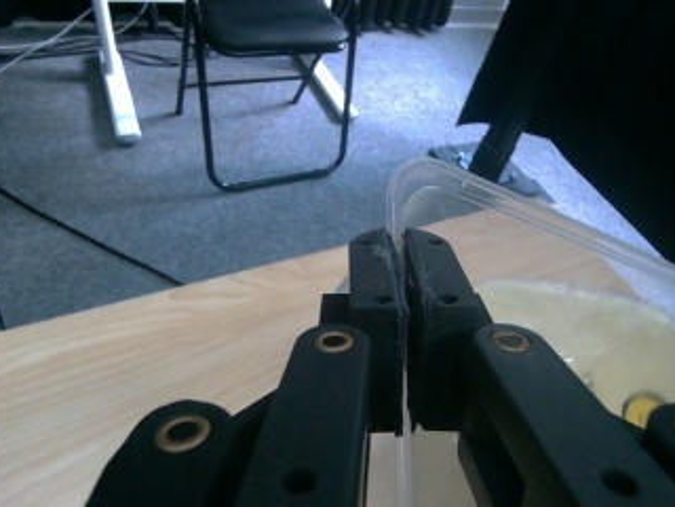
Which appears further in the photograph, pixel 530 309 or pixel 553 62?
pixel 553 62

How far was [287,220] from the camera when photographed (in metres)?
1.331

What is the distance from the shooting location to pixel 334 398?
6.1 centimetres

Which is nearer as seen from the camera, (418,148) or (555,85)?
(555,85)

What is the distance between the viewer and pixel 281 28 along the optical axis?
1126mm

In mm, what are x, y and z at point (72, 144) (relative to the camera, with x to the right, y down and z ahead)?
(-780, -321, 1370)

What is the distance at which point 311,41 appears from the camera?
3.799 feet

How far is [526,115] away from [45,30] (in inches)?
67.77

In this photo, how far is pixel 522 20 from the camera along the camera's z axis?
127.3 centimetres

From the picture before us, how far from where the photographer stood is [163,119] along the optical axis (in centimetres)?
151.8

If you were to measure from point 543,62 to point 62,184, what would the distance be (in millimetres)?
1400

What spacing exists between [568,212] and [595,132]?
311mm

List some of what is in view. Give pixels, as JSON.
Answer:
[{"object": "clear tub", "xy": [560, 317]}]

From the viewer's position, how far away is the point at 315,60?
1.664 m

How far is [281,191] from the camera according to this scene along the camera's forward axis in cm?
140.6

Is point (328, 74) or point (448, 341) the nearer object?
point (448, 341)

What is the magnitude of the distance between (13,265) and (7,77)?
79.0 centimetres

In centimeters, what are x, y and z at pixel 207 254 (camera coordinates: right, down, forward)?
(-33.7, 0.3, 120.7)
